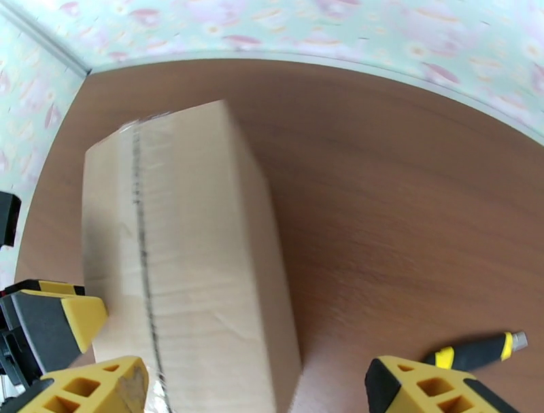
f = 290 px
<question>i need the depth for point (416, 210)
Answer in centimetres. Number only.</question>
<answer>28.9</answer>
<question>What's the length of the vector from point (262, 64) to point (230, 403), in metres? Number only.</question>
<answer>0.424</answer>
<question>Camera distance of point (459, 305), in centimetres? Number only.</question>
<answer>25.4</answer>
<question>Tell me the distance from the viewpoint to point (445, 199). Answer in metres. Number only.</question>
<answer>0.281</answer>
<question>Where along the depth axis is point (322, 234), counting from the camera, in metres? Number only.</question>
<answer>0.311</answer>
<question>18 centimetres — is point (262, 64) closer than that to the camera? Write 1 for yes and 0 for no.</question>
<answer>0</answer>
